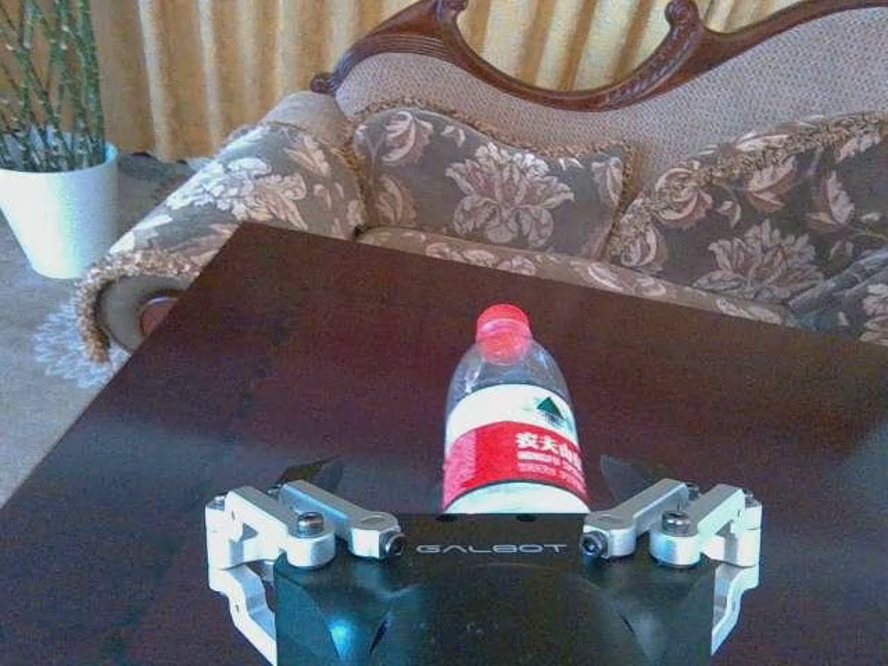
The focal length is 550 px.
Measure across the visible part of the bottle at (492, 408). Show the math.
True span ≈ 6.1 cm
Edges: (446, 409), (572, 408)
Span in pixels = √((572 − 446)² + (409 − 408)²) = 126 px
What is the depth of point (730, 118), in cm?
139.5
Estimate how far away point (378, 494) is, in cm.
27.2
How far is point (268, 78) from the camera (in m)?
2.021
